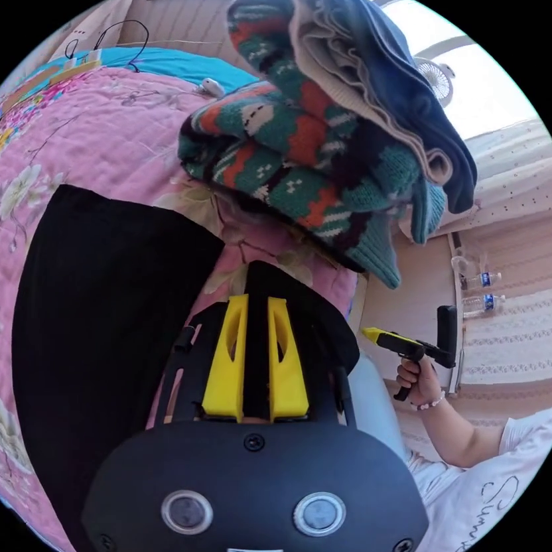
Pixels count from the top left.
So which is further, point (164, 344) or point (199, 403)?

Point (164, 344).

Is point (148, 281) farther from the camera than point (231, 203), or is it the other way around?

Point (231, 203).

Tell me how far into the scene point (381, 176) sits, measured from the camera.

11.7 cm.

please estimate depth for point (331, 236)

16.6 cm.

how far away is point (381, 176) from point (164, 344)

23.0 cm.

Checking: how far is point (300, 175) from my camera right now?

16.0 cm.

Using depth, how far is point (199, 403) from point (300, 175)?

18.3 cm.

